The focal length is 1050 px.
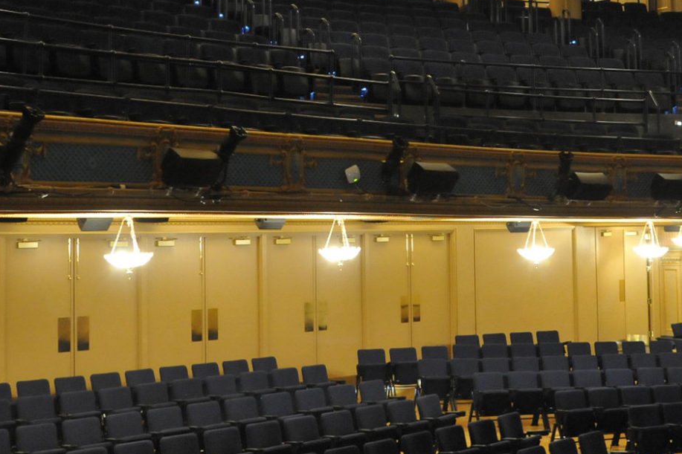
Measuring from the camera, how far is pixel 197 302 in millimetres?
13517

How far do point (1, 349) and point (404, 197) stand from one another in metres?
4.82

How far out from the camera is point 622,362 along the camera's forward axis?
13212mm

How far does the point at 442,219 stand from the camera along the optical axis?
14.1 metres

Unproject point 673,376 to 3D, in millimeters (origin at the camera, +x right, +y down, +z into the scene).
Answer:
(3859, 1722, 12452)

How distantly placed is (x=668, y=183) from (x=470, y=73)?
3.03 metres

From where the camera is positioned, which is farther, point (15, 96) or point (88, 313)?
point (88, 313)

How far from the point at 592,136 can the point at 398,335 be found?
4.41 metres

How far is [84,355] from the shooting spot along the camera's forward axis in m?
12.5

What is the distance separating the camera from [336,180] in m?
10.4

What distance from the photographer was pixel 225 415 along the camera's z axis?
9.73 meters

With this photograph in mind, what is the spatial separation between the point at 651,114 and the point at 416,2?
5185 mm

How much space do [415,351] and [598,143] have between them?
11.8 feet

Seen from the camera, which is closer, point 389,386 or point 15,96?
point 15,96

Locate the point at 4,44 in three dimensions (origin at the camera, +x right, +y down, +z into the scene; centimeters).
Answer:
(-309, -168, 955)

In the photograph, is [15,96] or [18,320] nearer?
[15,96]

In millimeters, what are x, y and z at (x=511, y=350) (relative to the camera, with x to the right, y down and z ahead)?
(2211, 1590, 13883)

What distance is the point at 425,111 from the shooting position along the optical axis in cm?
1249

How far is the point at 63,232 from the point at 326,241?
399cm

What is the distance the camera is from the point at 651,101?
14.2m

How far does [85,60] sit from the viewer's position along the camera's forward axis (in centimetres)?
977

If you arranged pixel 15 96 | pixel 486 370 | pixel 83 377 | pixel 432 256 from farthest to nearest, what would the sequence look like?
1. pixel 432 256
2. pixel 486 370
3. pixel 83 377
4. pixel 15 96

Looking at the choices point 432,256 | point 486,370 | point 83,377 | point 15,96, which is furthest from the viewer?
point 432,256
